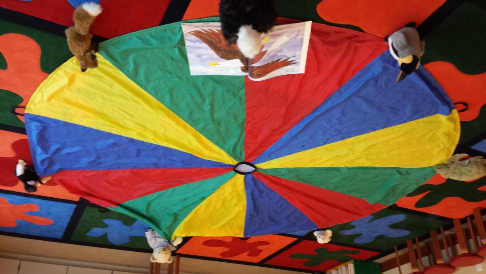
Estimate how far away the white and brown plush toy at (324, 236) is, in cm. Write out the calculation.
Edges: (313, 233), (332, 233)
Physical size: about 16.2 cm
Size in pixels = 332 - 313 = 19 px
Focal length: about 410 px
Distance from the camera = focal length * physical size / size in pixels = 410 * 16.2 / 19 = 349.6 cm
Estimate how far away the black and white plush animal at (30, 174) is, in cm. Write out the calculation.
Edges: (18, 159), (37, 189)
Physical size: about 21.0 cm
Size in pixels = sqrt((37 - 18)^2 + (189 - 159)^2) = 36 px
Distance from the camera = focal length * physical size / size in pixels = 410 * 21.0 / 36 = 239.2 cm
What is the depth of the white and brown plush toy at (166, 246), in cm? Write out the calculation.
Edges: (146, 238), (183, 238)
Physical size: about 29.7 cm
Size in pixels = 183 - 146 = 37 px
Distance from the camera = focal length * physical size / size in pixels = 410 * 29.7 / 37 = 329.1 cm
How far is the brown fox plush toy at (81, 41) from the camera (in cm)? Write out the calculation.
Edges: (88, 2), (82, 71)
Physical size: about 29.6 cm
Size in pixels = sqrt((88 - 82)^2 + (71 - 2)^2) = 69 px
Distance from the camera = focal length * physical size / size in pixels = 410 * 29.6 / 69 = 175.9 cm
